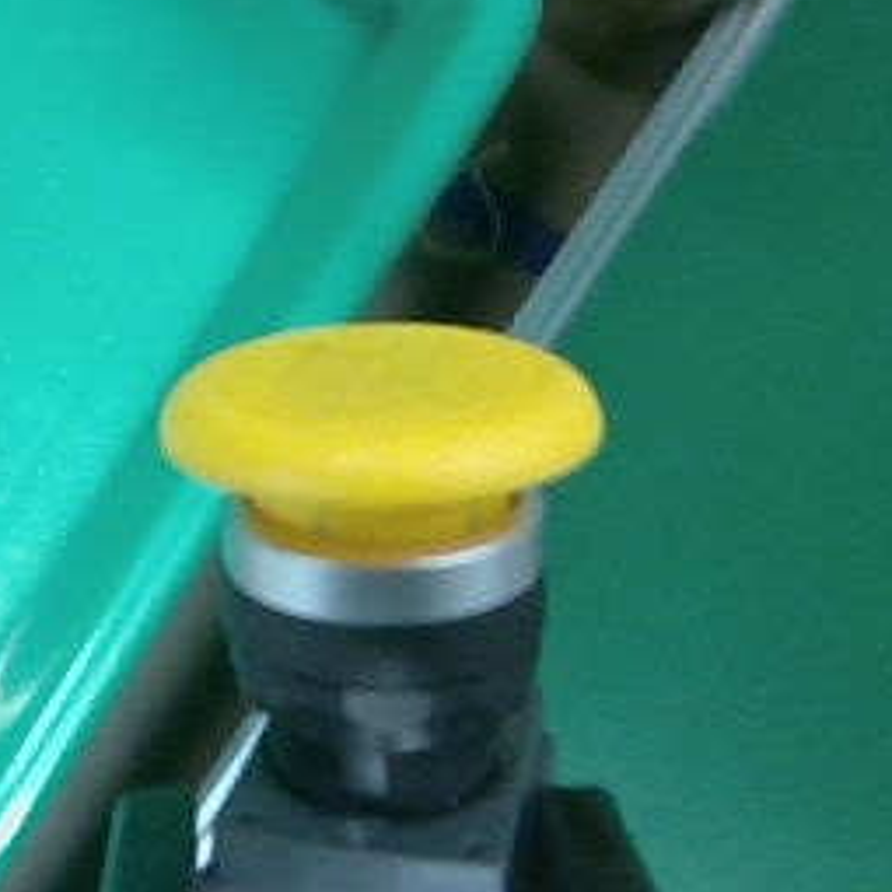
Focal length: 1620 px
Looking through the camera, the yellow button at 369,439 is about 13.0 cm away.
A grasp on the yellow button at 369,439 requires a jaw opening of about 3.6 cm.
